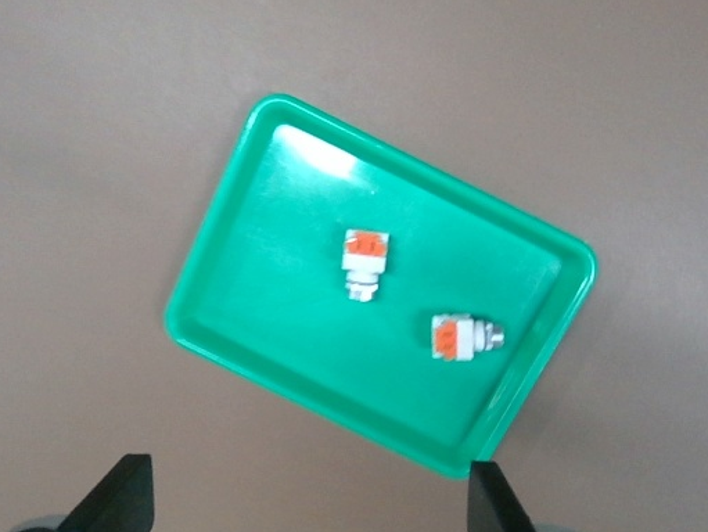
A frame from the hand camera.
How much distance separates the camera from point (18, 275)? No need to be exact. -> 53 cm
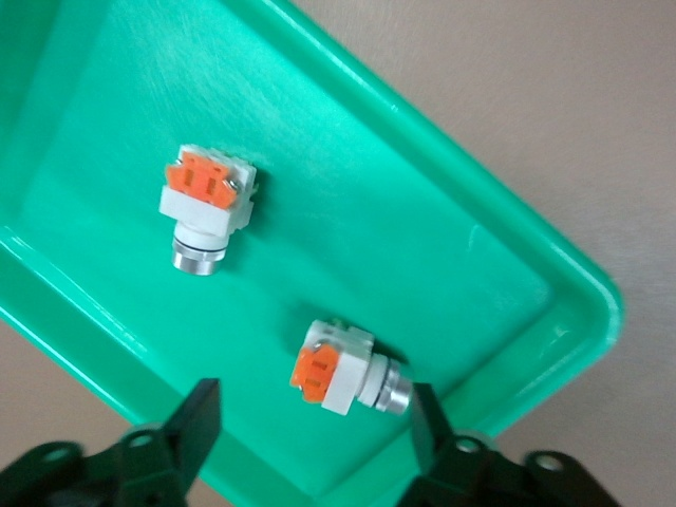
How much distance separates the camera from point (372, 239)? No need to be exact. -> 22 cm
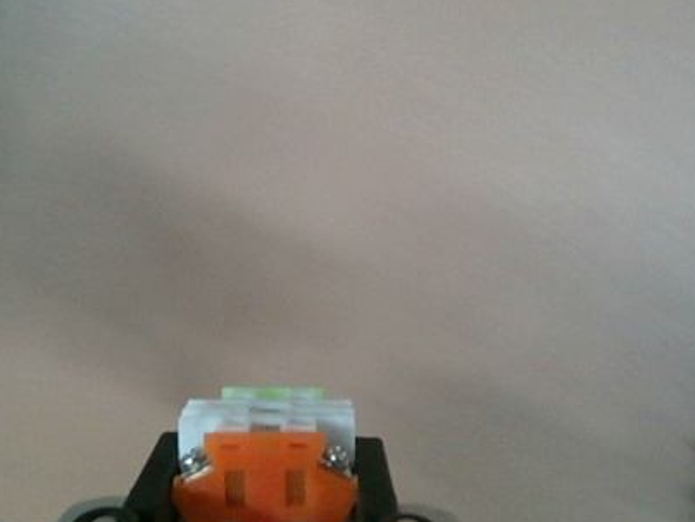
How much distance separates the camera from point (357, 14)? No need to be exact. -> 22 cm
